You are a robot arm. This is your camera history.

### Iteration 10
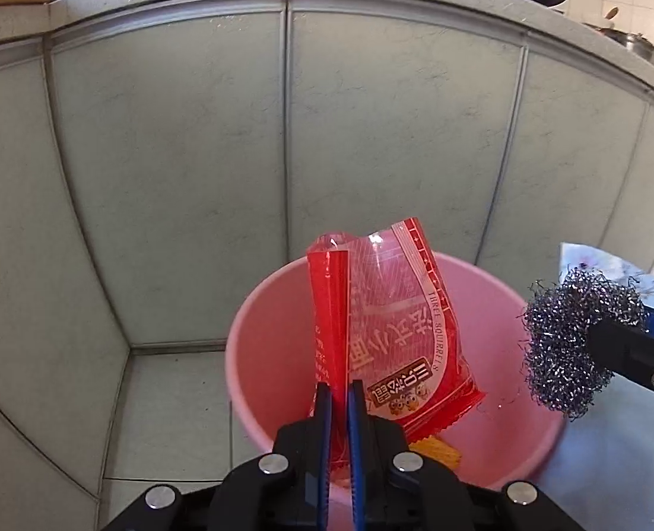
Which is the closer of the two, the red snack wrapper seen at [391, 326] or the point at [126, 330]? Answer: red snack wrapper seen at [391, 326]
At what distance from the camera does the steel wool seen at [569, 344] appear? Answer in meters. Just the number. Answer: 0.125
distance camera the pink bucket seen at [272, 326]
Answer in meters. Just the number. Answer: 0.275
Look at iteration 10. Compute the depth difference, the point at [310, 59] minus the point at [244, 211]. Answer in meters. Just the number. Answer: -0.132

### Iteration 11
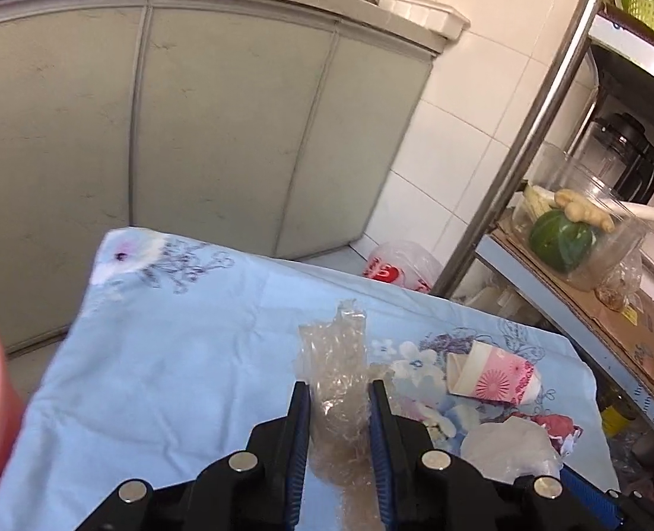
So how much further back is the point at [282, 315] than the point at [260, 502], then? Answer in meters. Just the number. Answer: 0.242
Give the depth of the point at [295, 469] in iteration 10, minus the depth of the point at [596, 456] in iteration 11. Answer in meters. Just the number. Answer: -0.183
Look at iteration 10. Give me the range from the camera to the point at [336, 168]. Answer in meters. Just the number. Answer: 0.587
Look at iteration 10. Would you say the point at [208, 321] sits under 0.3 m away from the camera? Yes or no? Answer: no
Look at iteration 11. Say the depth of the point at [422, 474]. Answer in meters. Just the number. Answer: 0.070
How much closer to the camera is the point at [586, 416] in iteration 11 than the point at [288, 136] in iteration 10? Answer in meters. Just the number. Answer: 0.244
